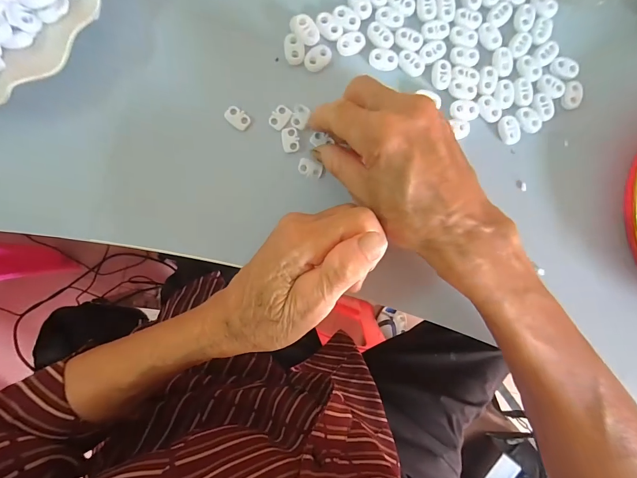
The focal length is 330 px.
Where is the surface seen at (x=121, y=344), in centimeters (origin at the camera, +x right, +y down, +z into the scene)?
(-13.6, 7.3, 22.8)

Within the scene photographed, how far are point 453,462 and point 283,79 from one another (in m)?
0.48

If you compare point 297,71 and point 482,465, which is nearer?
point 297,71

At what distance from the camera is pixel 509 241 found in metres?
0.18

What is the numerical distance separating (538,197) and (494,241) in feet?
0.39

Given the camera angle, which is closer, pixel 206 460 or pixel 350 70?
pixel 206 460

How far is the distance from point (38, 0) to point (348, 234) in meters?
0.24

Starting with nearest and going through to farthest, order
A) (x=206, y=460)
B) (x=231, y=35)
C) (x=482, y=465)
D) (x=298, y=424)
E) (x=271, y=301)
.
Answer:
(x=271, y=301), (x=206, y=460), (x=231, y=35), (x=298, y=424), (x=482, y=465)

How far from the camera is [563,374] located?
0.610 feet

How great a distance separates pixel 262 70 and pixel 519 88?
0.20 meters

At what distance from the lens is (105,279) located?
89.0 cm

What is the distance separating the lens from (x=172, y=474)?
20.0 cm

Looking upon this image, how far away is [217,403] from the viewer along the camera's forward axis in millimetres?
295

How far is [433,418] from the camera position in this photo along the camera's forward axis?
1.384ft

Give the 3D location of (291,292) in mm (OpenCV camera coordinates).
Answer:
(-14, 29, 177)

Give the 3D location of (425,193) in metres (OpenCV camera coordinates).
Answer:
(0.058, -0.024, 0.178)

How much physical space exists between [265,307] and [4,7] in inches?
9.48

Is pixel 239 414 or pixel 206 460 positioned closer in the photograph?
pixel 206 460

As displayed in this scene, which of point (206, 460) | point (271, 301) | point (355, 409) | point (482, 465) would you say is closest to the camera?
point (271, 301)

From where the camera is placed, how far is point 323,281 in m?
0.17

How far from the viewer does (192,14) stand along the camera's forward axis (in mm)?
248

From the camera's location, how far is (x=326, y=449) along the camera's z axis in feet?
0.85

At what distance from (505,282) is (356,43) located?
0.20 metres
